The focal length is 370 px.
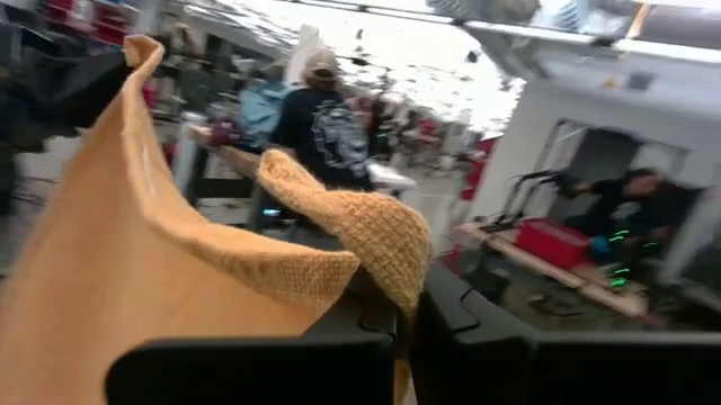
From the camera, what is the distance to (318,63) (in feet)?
5.379

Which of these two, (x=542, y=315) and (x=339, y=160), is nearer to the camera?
(x=339, y=160)

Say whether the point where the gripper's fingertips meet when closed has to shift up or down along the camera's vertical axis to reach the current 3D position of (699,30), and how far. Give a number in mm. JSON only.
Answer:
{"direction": "up", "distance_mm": 1285}

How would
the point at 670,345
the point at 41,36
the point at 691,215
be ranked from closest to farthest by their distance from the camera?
the point at 670,345 → the point at 41,36 → the point at 691,215

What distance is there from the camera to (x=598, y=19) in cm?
311.3

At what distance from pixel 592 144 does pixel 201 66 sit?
4732 mm

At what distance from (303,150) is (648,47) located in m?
2.727

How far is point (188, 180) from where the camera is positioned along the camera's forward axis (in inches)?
78.93

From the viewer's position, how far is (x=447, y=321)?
0.062m

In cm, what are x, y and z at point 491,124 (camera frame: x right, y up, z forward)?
(175.5, 101.6, 482.5)

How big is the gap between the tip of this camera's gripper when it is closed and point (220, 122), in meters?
1.939

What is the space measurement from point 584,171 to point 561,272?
4.015 feet

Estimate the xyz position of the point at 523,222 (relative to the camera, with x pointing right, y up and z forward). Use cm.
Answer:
(123.6, -16.2, 274.0)

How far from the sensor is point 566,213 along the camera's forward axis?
3187 millimetres

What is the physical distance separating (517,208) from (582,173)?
77.6 cm

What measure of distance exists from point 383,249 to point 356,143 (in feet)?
5.335

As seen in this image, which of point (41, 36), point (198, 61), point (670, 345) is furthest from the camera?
point (198, 61)

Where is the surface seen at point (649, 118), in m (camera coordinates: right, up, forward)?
(2.584, 0.732, 3.214)

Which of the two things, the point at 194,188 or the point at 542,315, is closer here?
the point at 194,188

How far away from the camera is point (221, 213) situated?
3.338m

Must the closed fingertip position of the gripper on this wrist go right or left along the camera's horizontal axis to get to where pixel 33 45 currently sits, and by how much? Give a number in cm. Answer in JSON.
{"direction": "left", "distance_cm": 34.2}

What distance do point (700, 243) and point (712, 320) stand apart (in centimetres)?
87.6

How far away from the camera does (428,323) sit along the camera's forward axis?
7.0 cm

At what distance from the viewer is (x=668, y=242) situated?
285.6cm

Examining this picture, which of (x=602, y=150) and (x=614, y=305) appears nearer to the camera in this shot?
(x=614, y=305)

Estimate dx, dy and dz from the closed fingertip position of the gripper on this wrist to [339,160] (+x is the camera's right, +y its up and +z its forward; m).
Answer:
(-0.097, 0.196, 1.493)

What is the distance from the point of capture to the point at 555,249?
2.498 meters
